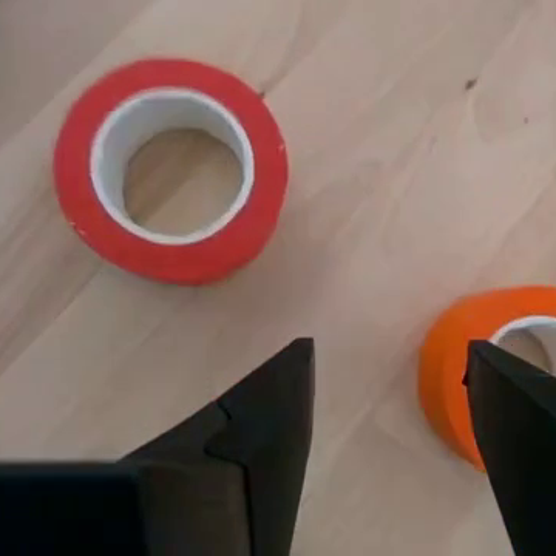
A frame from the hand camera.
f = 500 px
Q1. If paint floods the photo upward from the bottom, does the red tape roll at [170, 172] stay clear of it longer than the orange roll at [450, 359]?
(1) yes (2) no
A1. 1

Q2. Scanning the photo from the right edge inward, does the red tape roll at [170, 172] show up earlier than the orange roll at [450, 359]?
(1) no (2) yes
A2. 1

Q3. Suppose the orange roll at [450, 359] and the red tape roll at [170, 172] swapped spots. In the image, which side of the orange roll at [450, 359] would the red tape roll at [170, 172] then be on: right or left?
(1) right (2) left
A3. 1

